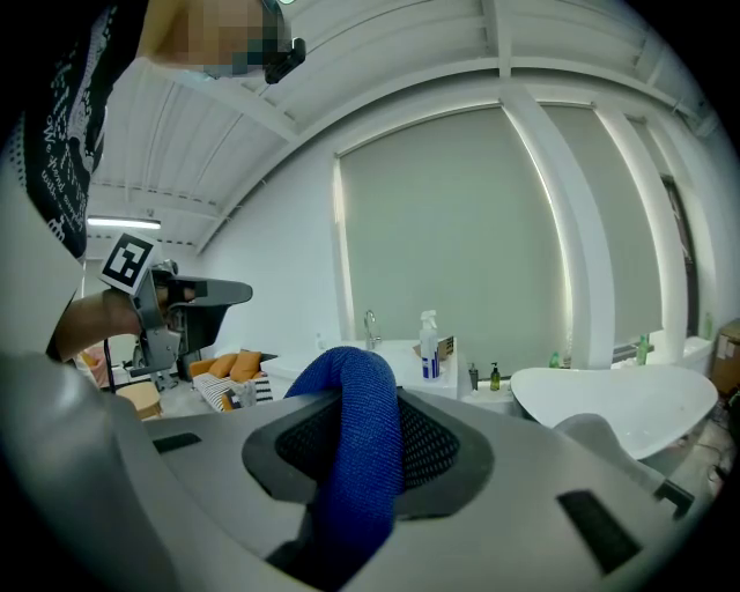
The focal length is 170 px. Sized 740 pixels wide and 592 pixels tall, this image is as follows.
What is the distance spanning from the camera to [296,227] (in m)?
1.513

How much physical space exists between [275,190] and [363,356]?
2363 millimetres

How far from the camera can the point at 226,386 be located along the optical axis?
1.401 metres

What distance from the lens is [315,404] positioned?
0.253 ft

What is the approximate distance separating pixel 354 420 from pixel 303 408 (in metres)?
0.026

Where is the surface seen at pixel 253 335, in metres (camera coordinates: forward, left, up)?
(1.917, 1.430, -0.396)

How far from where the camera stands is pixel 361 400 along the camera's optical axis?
3.35 inches

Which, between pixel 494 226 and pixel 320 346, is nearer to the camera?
pixel 494 226

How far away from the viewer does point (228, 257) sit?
2287 millimetres

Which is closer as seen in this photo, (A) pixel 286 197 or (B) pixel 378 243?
(B) pixel 378 243

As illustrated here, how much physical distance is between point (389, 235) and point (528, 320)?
112.0cm

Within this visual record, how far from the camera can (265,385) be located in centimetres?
117.2

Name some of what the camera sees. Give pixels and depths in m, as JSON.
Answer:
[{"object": "cloth", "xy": [359, 452], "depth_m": 0.068}]

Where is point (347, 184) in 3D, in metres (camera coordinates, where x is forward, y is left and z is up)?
(1.408, 0.199, 1.095)

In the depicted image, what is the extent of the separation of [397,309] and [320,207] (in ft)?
3.559

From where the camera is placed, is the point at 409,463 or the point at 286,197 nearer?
the point at 409,463

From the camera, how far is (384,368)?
0.332ft

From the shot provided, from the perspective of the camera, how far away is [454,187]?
1009 millimetres
